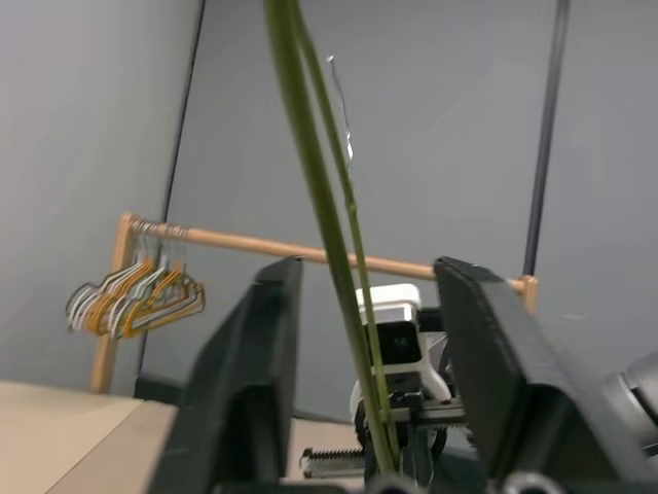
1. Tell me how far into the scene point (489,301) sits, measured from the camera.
Approx. 7.7 cm.
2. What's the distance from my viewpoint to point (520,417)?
Approx. 7.1 cm.
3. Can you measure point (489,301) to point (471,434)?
Approx. 2.7 cm.
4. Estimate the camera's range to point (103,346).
Approx. 73.1 cm.
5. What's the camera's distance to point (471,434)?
Approx. 7.9 cm.
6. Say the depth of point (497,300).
Approx. 7.8 cm.
